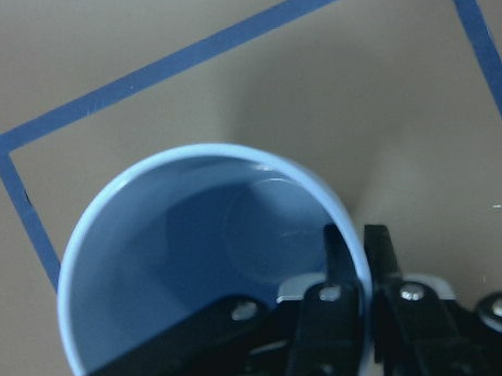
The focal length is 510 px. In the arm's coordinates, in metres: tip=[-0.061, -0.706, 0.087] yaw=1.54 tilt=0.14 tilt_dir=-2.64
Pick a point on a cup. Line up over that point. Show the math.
Cup: at (199, 224)
Going straight down, the gripper lands at: (358, 258)
Error right in the image ≈ -0.065 m
Error up in the image ≈ 0.001 m
Image right, in the arm's axes = (cos(yaw), sin(yaw)) = (cos(1.54), sin(1.54)) = (0.031, 1.000)
Image up, in the arm's axes = (-sin(yaw), cos(yaw)) = (-1.000, 0.031)
Move = error right × image right + error up × image up = -0.065 × (0.031, 1.000) + 0.001 × (-1.000, 0.031) = (-0.003, -0.065) m
Target = tip + move = (-0.061, -0.706) + (-0.003, -0.065) = (-0.064, -0.771) m
Distance to move = √((-0.003)² + (-0.065)²) = 0.065 m
Lined up to begin with (within 0.02 m)? 0.065 ≥ 0.02, so no
